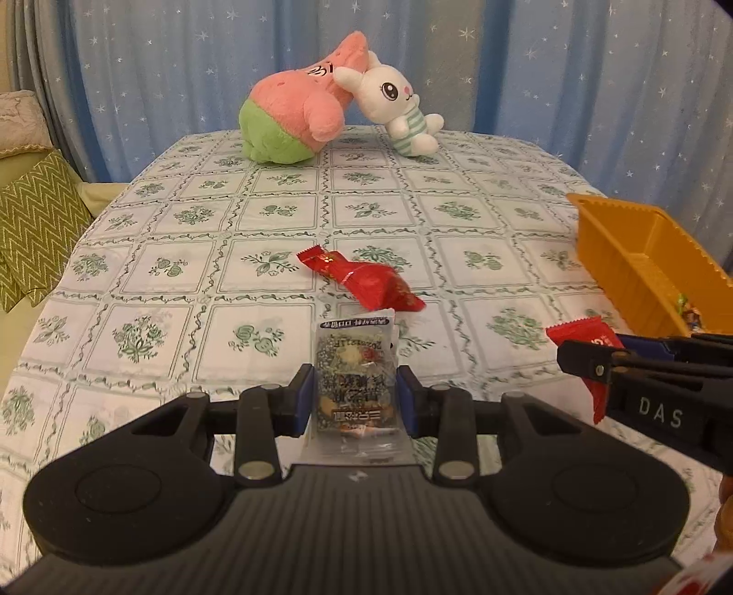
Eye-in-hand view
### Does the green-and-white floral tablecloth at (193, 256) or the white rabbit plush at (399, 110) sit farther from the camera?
Comparing the green-and-white floral tablecloth at (193, 256) with the white rabbit plush at (399, 110), the object at greater depth is the white rabbit plush.

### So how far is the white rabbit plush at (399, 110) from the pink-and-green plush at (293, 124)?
The actual distance between the white rabbit plush at (399, 110) and the pink-and-green plush at (293, 124) is close to 157 mm.

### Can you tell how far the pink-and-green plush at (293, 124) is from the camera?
The camera sees the pink-and-green plush at (293, 124) at a depth of 392 mm.

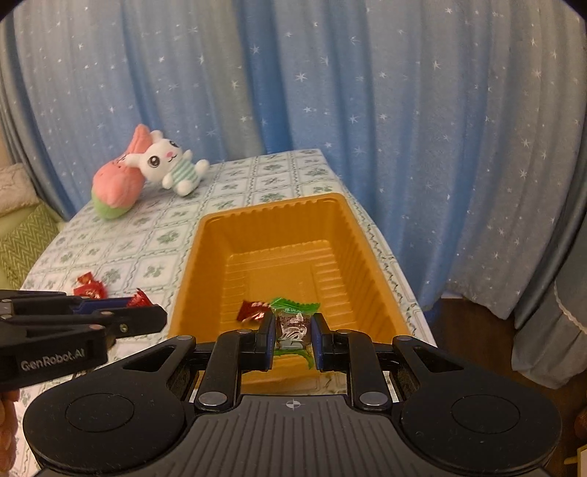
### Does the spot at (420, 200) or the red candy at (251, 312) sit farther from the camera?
Comparing the spot at (420, 200) with the red candy at (251, 312), the object at greater depth is the spot at (420, 200).

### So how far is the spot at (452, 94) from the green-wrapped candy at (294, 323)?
The actual distance between the spot at (452, 94) and the green-wrapped candy at (294, 323) is close to 750 mm.

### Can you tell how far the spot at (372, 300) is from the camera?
The camera sees the spot at (372, 300) at a depth of 254 mm.

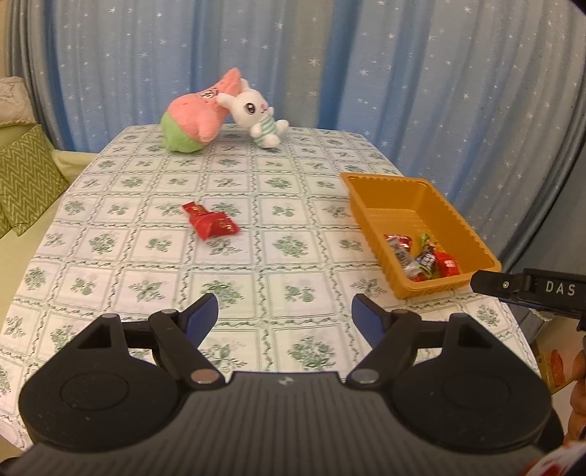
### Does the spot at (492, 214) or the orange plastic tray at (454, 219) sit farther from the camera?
Comparing the spot at (492, 214) with the orange plastic tray at (454, 219), the object at greater depth is the spot at (492, 214).

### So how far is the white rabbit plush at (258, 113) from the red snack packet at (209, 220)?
The actual distance between the white rabbit plush at (258, 113) and the red snack packet at (209, 220) is close to 344 mm.

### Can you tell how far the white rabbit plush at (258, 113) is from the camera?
The camera sees the white rabbit plush at (258, 113) at a depth of 603 mm.

